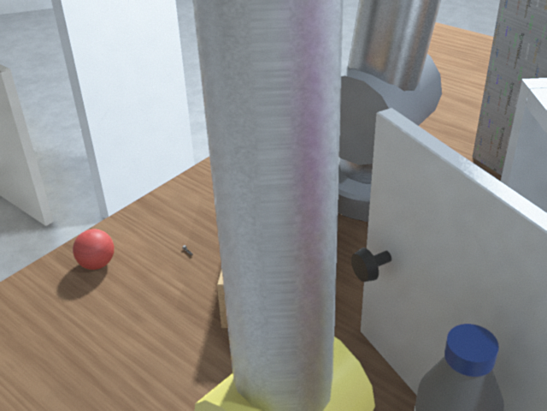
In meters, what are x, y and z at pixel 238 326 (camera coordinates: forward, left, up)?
(0.283, 0.015, -0.051)

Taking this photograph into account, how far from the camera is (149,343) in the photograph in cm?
62.8

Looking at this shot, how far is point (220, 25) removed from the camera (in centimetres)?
20.1

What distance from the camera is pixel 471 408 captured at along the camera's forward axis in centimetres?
40.1

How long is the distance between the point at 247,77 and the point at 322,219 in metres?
0.07

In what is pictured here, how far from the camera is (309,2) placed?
0.20m

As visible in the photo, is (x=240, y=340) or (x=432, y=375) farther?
(x=432, y=375)

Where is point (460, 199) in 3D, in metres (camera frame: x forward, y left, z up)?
(0.434, -0.122, 0.004)

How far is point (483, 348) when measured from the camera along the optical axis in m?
0.39

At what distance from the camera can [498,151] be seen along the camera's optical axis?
825 millimetres

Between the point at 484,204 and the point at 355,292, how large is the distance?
0.28 m

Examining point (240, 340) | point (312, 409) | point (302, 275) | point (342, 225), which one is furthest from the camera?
point (342, 225)

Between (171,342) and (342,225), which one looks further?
(342,225)

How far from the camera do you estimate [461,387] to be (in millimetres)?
400

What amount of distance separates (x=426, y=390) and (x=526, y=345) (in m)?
0.07

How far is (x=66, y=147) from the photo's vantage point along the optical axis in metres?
2.61

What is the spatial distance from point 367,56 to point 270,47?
49.7 cm

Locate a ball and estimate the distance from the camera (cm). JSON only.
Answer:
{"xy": [93, 249], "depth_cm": 68.7}
